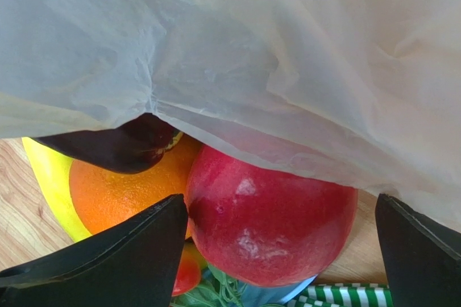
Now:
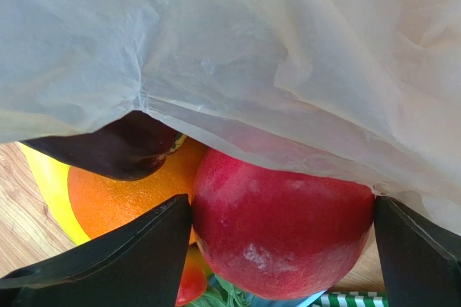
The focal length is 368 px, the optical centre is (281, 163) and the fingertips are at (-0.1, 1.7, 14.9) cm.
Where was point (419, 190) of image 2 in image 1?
[393, 182]
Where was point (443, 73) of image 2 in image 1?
[417, 78]
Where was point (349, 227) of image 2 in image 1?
[333, 215]
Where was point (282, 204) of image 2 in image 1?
[271, 193]
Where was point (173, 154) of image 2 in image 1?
[169, 151]
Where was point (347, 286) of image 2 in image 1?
[331, 279]
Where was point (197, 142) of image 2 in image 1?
[195, 141]
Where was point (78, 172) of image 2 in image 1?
[79, 168]
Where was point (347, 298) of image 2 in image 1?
[333, 289]
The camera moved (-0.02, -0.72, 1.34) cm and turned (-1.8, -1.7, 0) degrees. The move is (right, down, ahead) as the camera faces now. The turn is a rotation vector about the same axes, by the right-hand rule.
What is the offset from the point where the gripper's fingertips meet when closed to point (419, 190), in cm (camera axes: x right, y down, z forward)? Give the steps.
Same point in image 1: (393, 182)
Lens distortion: small
Corrected for the turn = (393, 182) rotated by (1.8, 1.7, 0) degrees = (405, 171)
Parallax in y = 171 - 190 = -19 px
Pixels from centre = 171 - 163 = 8 px
Depth = (focal length * move down - pixels from centre * move ahead) / parallax = (368 * (-0.72) - 8 * 1.34) / (-19) = (-264.96 - 10.72) / (-19) = -275.68 / (-19) = 14.5 cm
Right of the camera = (x - centre x) * depth / focal length = (419 - 281) * 14.5 / 368 = 5.4 cm
Down from the camera = (y - centre y) * depth / focal length = (190 - 163) * 14.5 / 368 = 1.1 cm
From the fingertips = (right, down, depth) - fingertips = (5.4, 1.1, 14.5) - (-0.1, 1.7, 14.9) = (5.5, -0.6, -0.4) cm
Would closing now pinch that exact spot? no
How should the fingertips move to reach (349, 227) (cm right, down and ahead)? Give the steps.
Same point in image 1: (333, 215)
Lens distortion: small
Corrected for the turn = (333, 215) rotated by (1.8, 1.7, 0) degrees = (344, 203)
Parallax in y = 203 - 227 = -24 px
Pixels from centre = 203 - 163 = 40 px
Depth = (focal length * move down - pixels from centre * move ahead) / parallax = (368 * (-0.72) - 40 * 1.34) / (-24) = (-264.96 - 53.6) / (-24) = -318.56 / (-24) = 13.3 cm
Right of the camera = (x - centre x) * depth / focal length = (349 - 281) * 13.3 / 368 = 2.5 cm
Down from the camera = (y - centre y) * depth / focal length = (227 - 163) * 13.3 / 368 = 2.3 cm
From the fingertips = (right, down, depth) - fingertips = (2.5, 2.3, 13.3) - (-0.1, 1.7, 14.9) = (2.6, 0.6, -1.6) cm
Would closing now pinch that exact spot? maybe
